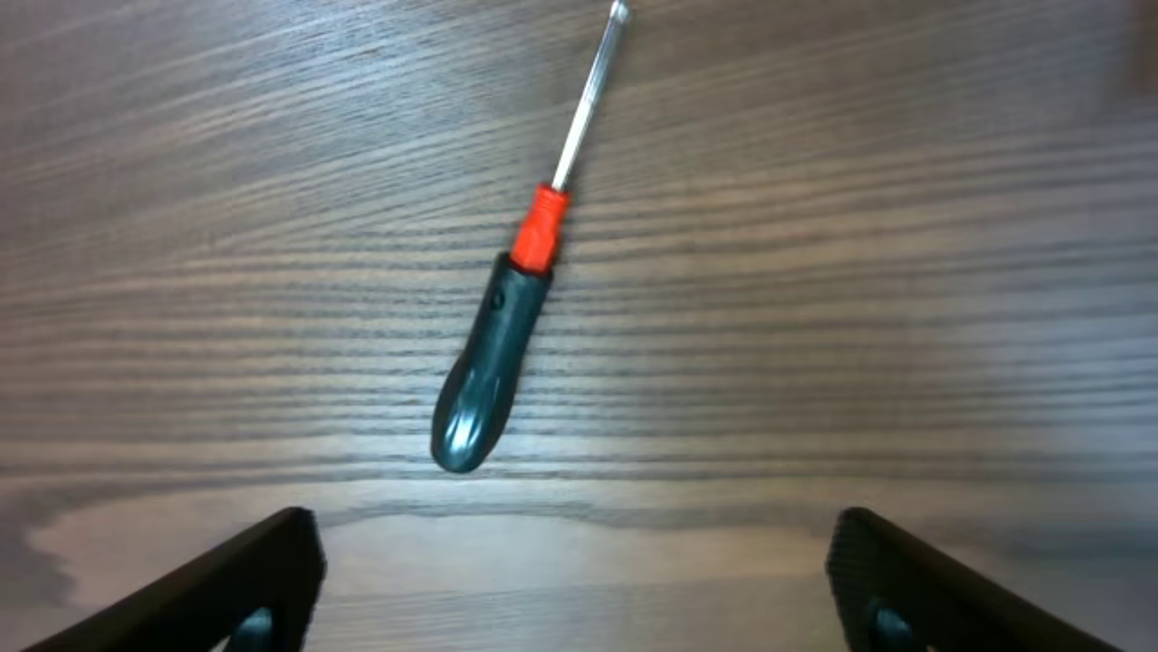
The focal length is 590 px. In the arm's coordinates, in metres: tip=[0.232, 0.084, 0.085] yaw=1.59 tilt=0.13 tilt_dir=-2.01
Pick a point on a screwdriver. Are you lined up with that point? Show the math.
Screwdriver: pixel (473, 410)
Spot straight below the gripper: (613, 313)
Error right in the picture: about -0.042 m
Error up in the picture: about -0.026 m
Picture right, in the arm's axes = (cos(yaw), sin(yaw)) = (cos(1.59), sin(1.59)) = (-0.019, 1.000)
Picture up, in the arm's axes = (-sin(yaw), cos(yaw)) = (-1.000, -0.019)
Move = error right * picture right + error up * picture up = -0.042 * (-0.019, 1.000) + (-0.026) * (-1.000, -0.019) = (0.027, -0.042) m
New position = tip + move = (0.232, 0.084) + (0.027, -0.042) = (0.259, 0.042) m
Length of the move = sqrt(0.027^2 + (-0.042)^2) = 0.050 m
Lined up (within 0.02 m)? 0.050 >= 0.02, so no
